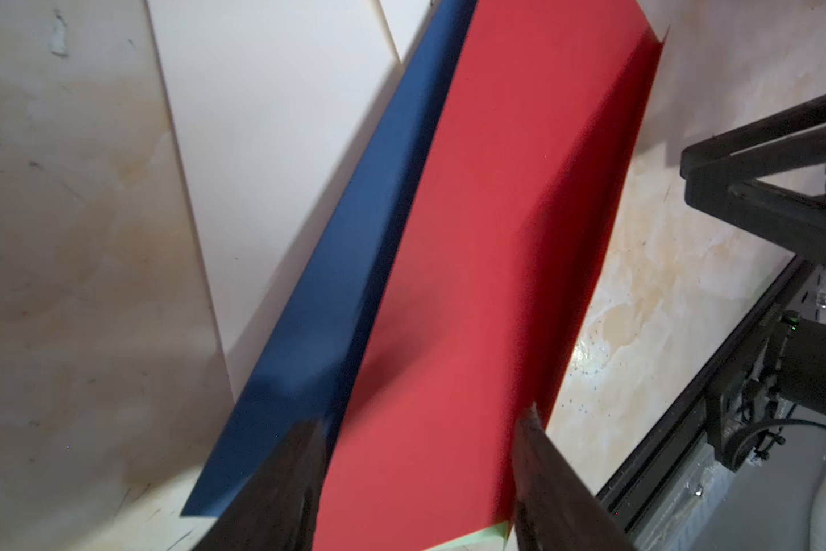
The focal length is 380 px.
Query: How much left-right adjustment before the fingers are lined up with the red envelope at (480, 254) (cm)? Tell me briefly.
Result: 2.5 centimetres to the right.
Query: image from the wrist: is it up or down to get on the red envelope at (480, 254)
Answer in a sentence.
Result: Shift up, then it points at the red envelope at (480, 254).
